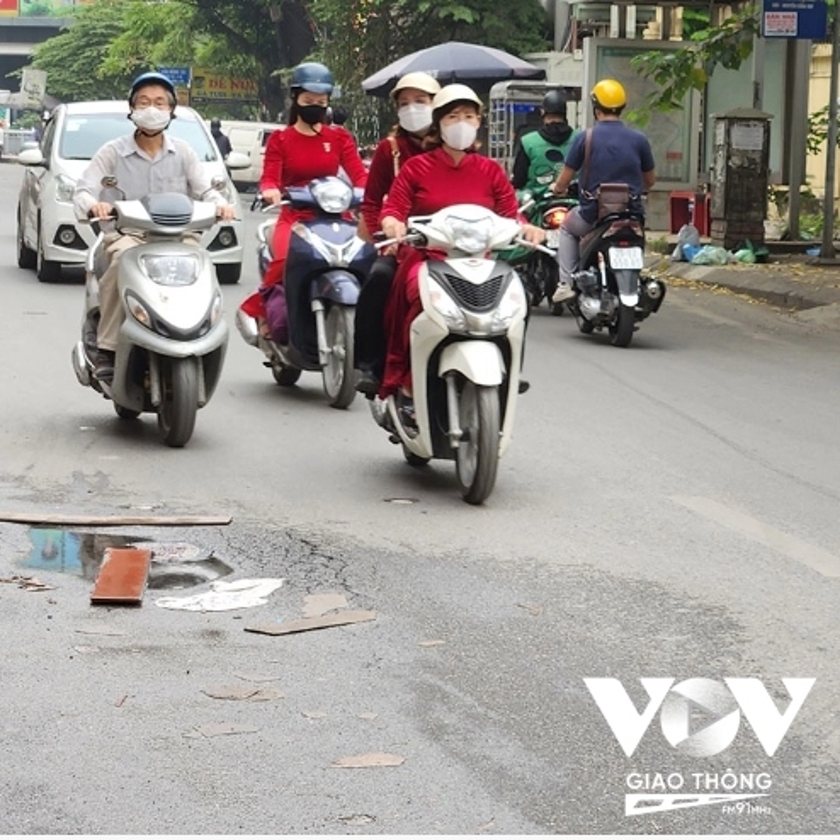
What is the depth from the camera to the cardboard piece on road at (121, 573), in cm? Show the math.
Edge pixels: (91, 604), (151, 552)
Actual size parallel to the image plane ~ 26.8 cm
Size in pixels = sqrt((151 - 91)**2 + (604 - 552)**2) = 79 px
Focal length ~ 2030 px
Distance = focal length * actual size / size in pixels = 2030 * 26.8 / 79 = 688.7 cm
